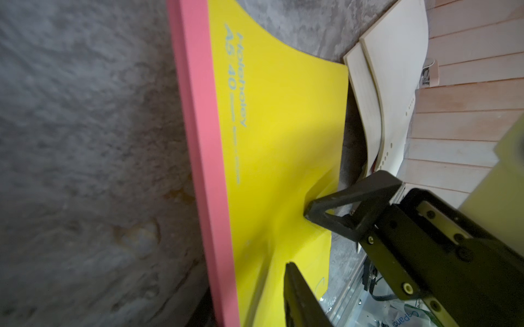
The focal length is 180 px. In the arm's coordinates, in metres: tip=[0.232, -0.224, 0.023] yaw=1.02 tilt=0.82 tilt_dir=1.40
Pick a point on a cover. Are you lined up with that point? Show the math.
Cover: pixel (272, 127)
Going straight down, the gripper lands at: (251, 266)
Offset right in the image ≈ 0.017 m
Offset up in the image ≈ 0.068 m
Image right, in the arm's axes = (cos(yaw), sin(yaw)) = (cos(1.02), sin(1.02)) = (0.523, 0.852)
Image up, in the arm's axes = (-sin(yaw), cos(yaw)) = (-0.852, 0.523)
Move = offset right * image right + offset up * image up = 0.017 * (0.523, 0.852) + 0.068 * (-0.852, 0.523) = (-0.049, 0.050) m
Target = tip + move = (0.232, -0.224) + (-0.049, 0.050) = (0.183, -0.174) m
Distance to move = sqrt((-0.049)^2 + 0.050^2) = 0.070 m
Lined up (within 0.02 m)? 0.070 >= 0.02, so no
